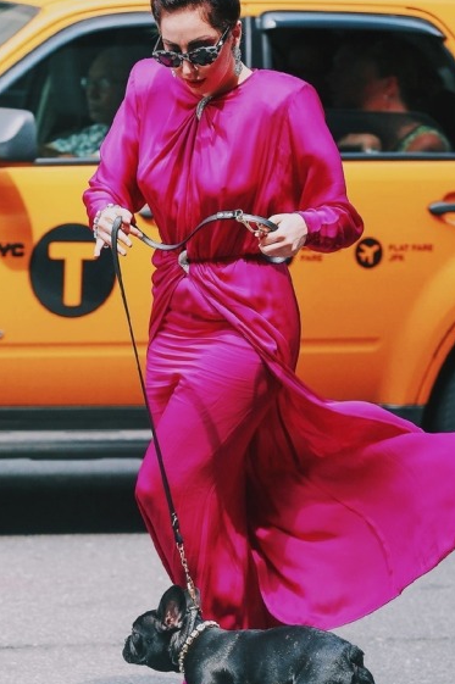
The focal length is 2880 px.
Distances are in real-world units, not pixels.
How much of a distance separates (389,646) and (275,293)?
2.05 m

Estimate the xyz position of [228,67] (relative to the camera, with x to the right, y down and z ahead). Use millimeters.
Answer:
(3, -646, 6790)

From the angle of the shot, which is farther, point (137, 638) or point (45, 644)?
point (45, 644)

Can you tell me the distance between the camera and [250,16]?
1069 centimetres

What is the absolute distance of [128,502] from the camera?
1232 centimetres

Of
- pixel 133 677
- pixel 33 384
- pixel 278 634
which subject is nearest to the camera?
pixel 278 634

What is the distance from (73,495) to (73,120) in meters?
2.34

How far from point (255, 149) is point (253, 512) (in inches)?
40.3

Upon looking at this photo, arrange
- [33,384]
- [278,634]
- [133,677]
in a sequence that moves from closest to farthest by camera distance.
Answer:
[278,634], [133,677], [33,384]

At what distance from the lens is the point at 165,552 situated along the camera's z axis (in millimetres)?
7190

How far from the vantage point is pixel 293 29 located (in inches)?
426

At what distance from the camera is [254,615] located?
7.25 metres

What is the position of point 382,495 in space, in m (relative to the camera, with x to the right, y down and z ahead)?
(0.39, 0.38, 7.18)

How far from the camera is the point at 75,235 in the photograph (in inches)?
403

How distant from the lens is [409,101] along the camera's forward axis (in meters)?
11.0

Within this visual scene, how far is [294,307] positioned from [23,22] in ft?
11.8

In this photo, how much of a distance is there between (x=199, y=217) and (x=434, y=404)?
14.6 feet

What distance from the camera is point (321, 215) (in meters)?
6.76

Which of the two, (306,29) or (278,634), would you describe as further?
(306,29)

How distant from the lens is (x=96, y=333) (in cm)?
1039

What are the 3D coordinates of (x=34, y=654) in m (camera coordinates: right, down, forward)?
(-0.56, 0.91, 8.41)

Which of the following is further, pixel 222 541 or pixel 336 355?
pixel 336 355

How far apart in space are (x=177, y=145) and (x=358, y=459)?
3.09 feet
